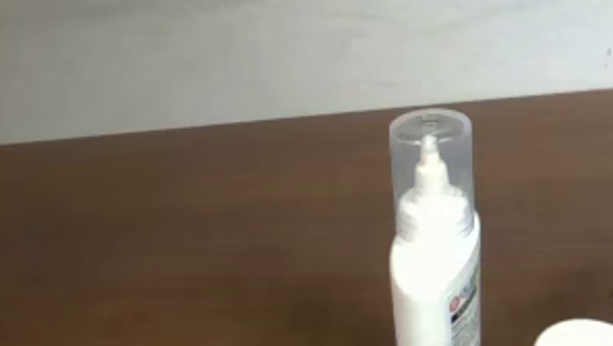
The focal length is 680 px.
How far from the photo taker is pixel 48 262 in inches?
19.26

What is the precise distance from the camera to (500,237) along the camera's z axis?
0.429 m

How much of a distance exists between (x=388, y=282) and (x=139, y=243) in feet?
0.639

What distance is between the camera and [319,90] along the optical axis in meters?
0.647

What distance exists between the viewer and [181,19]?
630 millimetres

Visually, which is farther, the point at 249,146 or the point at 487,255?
the point at 249,146

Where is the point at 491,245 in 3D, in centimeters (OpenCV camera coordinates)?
(11.6, 4.6, 42.3)

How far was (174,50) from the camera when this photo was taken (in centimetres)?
64.6

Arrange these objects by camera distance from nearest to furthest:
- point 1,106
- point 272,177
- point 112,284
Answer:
point 112,284 → point 272,177 → point 1,106

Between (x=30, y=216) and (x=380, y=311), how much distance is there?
0.332 metres

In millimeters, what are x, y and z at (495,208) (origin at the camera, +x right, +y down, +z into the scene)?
(128, 24, 460)

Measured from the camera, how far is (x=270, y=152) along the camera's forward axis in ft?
1.975

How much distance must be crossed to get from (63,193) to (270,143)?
189 mm

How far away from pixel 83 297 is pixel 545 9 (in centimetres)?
44.0

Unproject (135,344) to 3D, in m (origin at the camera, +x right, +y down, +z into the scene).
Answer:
(-0.100, 0.100, 0.387)

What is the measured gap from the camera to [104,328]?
40.6 cm

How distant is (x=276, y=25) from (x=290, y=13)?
1.8 centimetres

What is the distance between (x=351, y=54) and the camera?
2.053 ft

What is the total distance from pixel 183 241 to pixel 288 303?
4.71 inches

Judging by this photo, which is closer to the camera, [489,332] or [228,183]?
[489,332]

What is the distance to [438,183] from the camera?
0.245 meters

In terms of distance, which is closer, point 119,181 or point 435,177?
point 435,177

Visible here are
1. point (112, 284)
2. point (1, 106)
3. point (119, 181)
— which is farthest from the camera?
point (1, 106)
